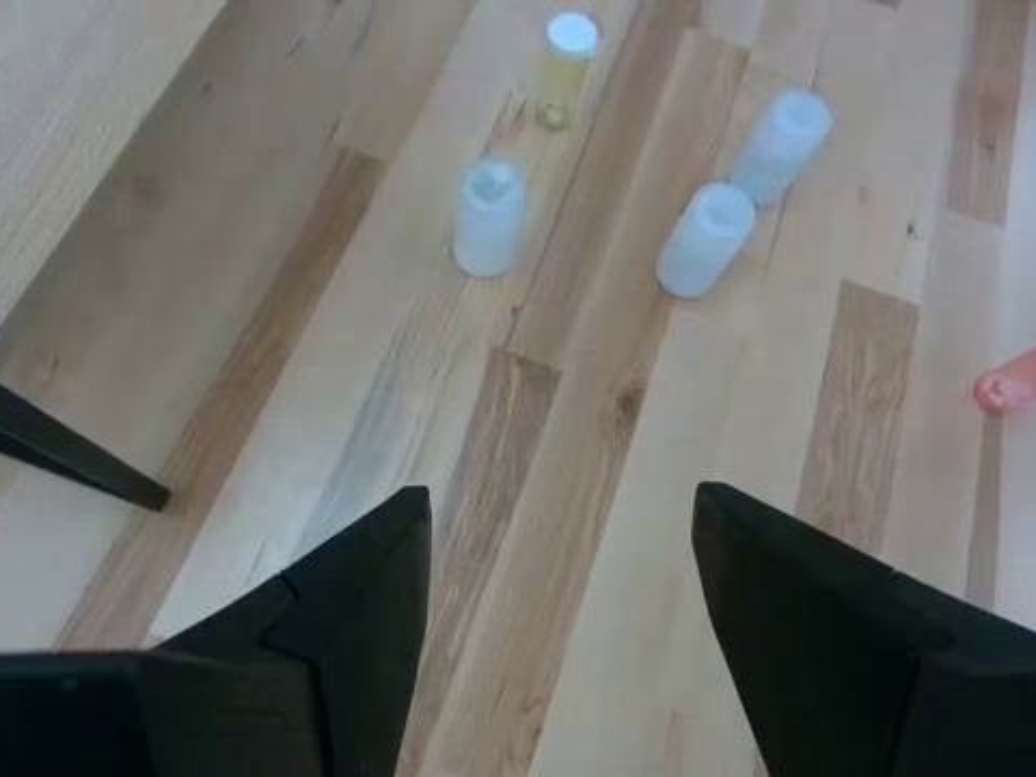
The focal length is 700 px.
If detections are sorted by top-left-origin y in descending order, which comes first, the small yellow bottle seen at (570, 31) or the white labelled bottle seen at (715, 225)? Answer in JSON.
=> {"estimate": "the white labelled bottle"}
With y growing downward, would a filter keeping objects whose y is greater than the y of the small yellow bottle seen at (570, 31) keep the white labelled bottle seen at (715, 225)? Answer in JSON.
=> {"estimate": "yes"}
